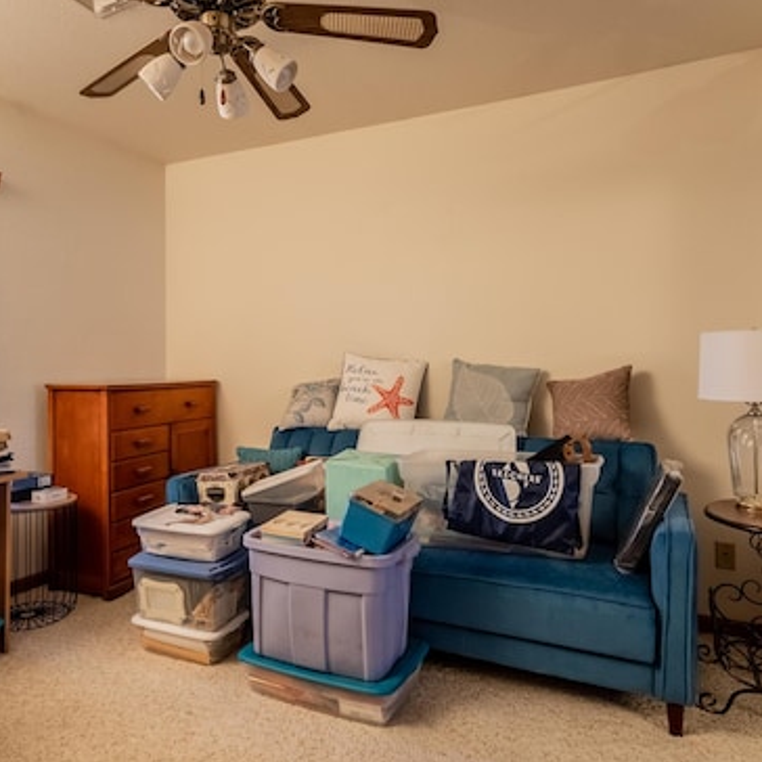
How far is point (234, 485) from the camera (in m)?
2.723
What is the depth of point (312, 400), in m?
3.393
